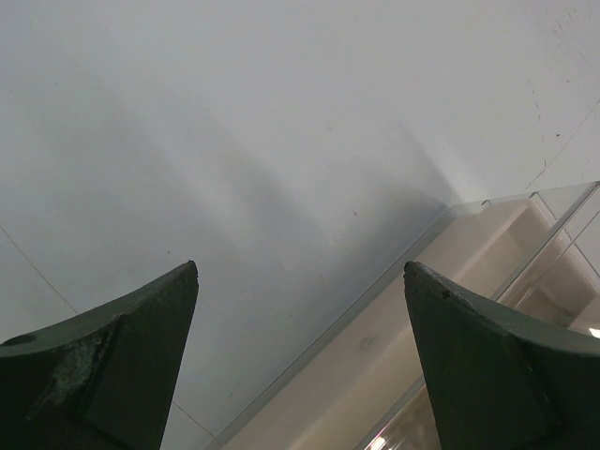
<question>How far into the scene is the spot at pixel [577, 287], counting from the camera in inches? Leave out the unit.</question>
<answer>7.7</answer>
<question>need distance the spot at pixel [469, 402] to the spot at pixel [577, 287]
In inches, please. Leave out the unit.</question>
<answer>5.8</answer>
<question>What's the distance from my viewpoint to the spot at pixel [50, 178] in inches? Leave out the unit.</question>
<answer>7.4</answer>
